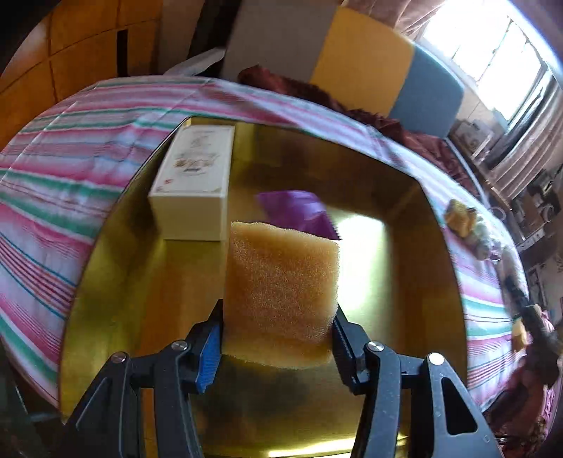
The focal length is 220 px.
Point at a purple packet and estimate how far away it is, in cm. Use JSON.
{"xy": [299, 211], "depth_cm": 16.5}
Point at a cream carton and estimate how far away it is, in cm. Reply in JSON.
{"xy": [194, 183], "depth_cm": 13.0}
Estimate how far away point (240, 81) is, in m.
0.39
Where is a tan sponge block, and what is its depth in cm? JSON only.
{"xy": [282, 282], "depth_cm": 9.7}
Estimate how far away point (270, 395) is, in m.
0.12
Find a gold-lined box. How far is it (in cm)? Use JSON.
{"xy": [106, 282], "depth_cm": 10.6}
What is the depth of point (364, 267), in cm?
19.4
